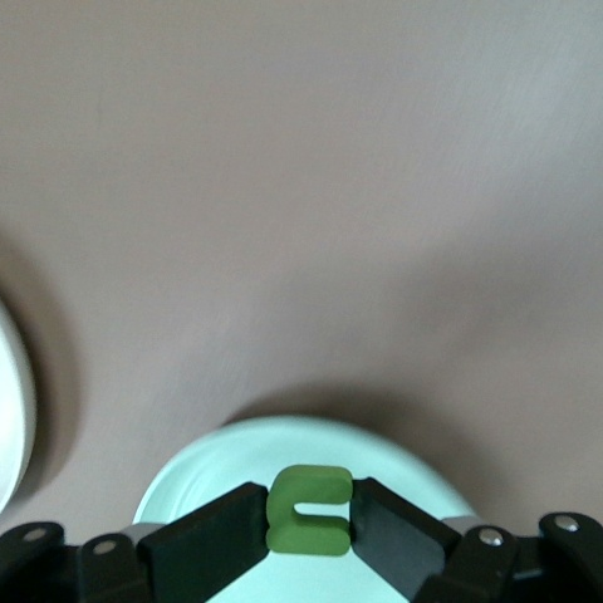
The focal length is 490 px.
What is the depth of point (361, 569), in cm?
21.0
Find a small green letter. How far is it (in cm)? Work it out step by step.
Position in the image: (295, 533)
Endpoints: (307, 553), (311, 466)
Span in pixels = √((311 − 307)² + (553 − 466)²) = 87 px
True span ≈ 2.5 cm
Distance from the camera = focal length × true span / span in pixels = 490 × 2.5 / 87 = 14.1 cm
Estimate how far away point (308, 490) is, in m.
0.141
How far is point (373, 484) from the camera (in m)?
0.136
